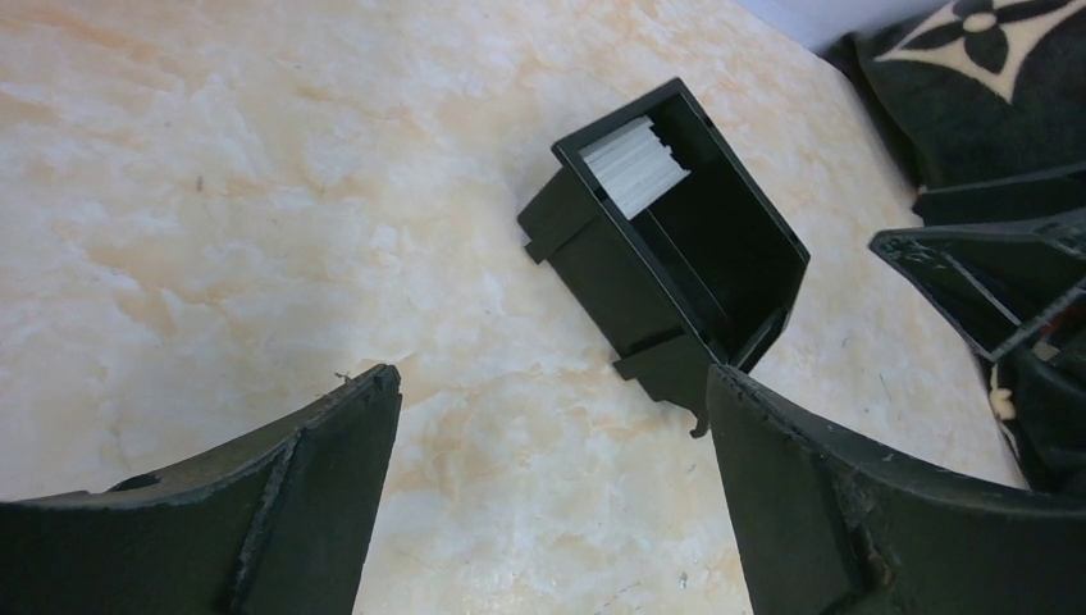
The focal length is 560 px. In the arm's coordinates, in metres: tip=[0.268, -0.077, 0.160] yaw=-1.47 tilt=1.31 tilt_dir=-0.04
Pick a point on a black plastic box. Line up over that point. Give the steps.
Black plastic box: pixel (692, 320)
Where the gripper would land: (415, 454)
Gap right in the picture: about 0.114 m
Gap up in the picture: about 0.063 m
Picture right, in the arm's axes = (cos(yaw), sin(yaw)) = (cos(-1.47), sin(-1.47)) = (0.101, -0.995)
Picture up, in the arm's axes = (-sin(yaw), cos(yaw)) = (0.995, 0.101)
Move = gap right * picture right + gap up * picture up = 0.114 * (0.101, -0.995) + 0.063 * (0.995, 0.101) = (0.074, -0.107) m
Goal = tip + move = (0.268, -0.077) + (0.074, -0.107) = (0.342, -0.184) m
Distance to move = sqrt(0.074^2 + (-0.107)^2) = 0.130 m
Already lined up (within 0.02 m)? 0.130 >= 0.02, so no
